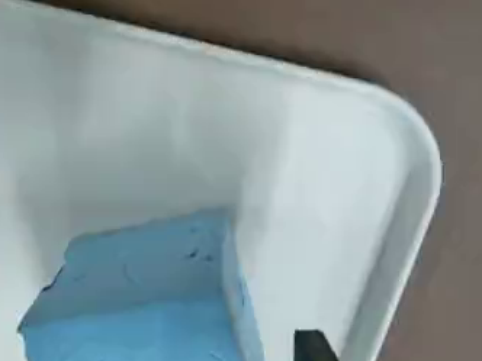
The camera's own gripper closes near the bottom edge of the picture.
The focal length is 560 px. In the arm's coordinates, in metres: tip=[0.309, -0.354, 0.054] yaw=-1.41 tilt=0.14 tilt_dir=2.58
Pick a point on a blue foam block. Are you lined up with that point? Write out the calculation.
Blue foam block: at (145, 358)
Spot straight below the gripper: (138, 346)
Offset right in the picture ≈ 0.004 m
Offset up in the picture ≈ 0.003 m
Picture right, in the arm's axes = (cos(yaw), sin(yaw)) = (cos(-1.41), sin(-1.41)) = (0.160, -0.987)
Picture up, in the arm's axes = (-sin(yaw), cos(yaw)) = (0.987, 0.160)
Move = offset right * picture right + offset up * picture up = 0.004 * (0.160, -0.987) + 0.003 * (0.987, 0.160) = (0.004, -0.003) m
New position = tip + move = (0.309, -0.354) + (0.004, -0.003) = (0.313, -0.357) m
Distance to move = sqrt(0.004^2 + (-0.003)^2) = 0.005 m
Lined up (within 0.02 m)? 0.005 < 0.02, so yes
